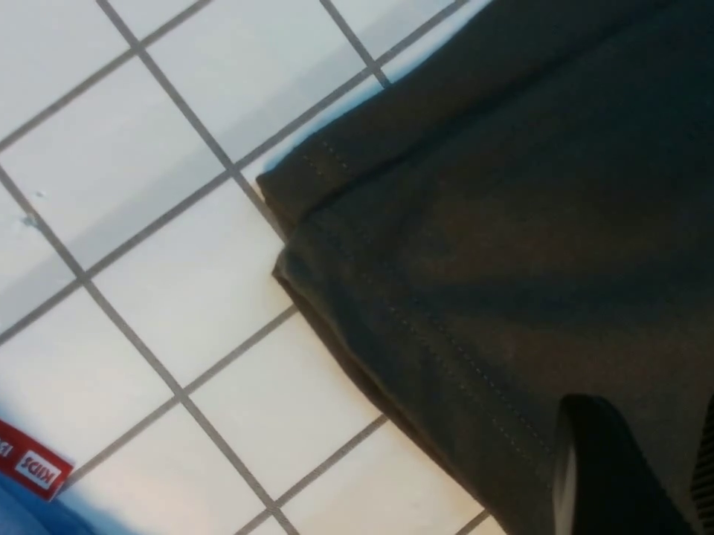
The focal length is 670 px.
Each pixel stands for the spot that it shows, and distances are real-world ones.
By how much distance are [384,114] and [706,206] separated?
9.6 centimetres

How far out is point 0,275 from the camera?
18.5cm

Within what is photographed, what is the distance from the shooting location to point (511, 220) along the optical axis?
0.19 meters

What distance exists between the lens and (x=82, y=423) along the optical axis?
0.18 m

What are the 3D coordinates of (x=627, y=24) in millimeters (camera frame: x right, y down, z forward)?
(78, -70, 191)

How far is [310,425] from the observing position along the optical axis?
0.19 m

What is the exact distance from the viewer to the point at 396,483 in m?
0.19

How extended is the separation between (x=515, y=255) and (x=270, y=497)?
96mm

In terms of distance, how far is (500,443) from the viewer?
0.18m

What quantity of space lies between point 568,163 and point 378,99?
0.186 ft

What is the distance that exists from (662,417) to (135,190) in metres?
0.16

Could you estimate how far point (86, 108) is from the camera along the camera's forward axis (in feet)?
0.62

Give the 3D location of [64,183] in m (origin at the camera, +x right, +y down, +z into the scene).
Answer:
(-0.078, -0.022, 0.187)

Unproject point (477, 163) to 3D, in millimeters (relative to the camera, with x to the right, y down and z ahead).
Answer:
(34, -29, 187)

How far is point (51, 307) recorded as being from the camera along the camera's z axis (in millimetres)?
186

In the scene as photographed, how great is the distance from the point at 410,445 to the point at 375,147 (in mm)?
85

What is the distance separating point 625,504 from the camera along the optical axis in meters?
0.08
